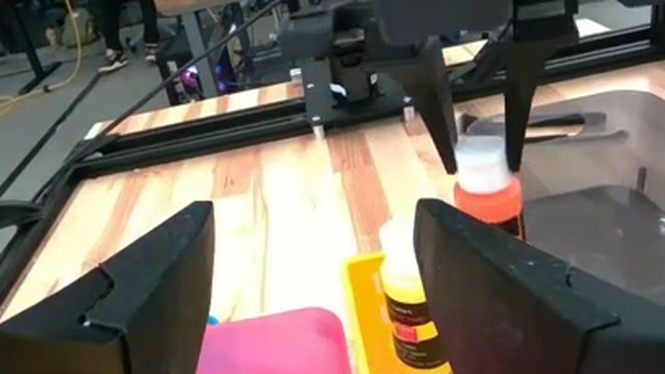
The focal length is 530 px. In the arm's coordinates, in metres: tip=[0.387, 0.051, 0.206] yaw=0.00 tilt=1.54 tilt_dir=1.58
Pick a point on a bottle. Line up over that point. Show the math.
Bottle: at (419, 342)
Spot straight below the gripper: below the image
Offset right in the image ≈ 0.027 m
Offset up in the image ≈ 0.136 m
Image right, in the arm's axes = (cos(yaw), sin(yaw)) = (cos(0.00), sin(0.00)) = (1.000, 0.000)
Image up, in the arm's axes = (-sin(yaw), cos(yaw)) = (0.000, 1.000)
Move = offset right × image right + offset up × image up = 0.027 × (1.000, 0.000) + 0.136 × (0.000, 1.000) = (0.027, 0.136) m
Goal = tip + move = (0.387, 0.051) + (0.027, 0.136) = (0.414, 0.187) m
Distance to move = √(0.027² + 0.136²) = 0.139 m
Lined up before moving (within 0.02 m)? 0.139 ≥ 0.02, so no
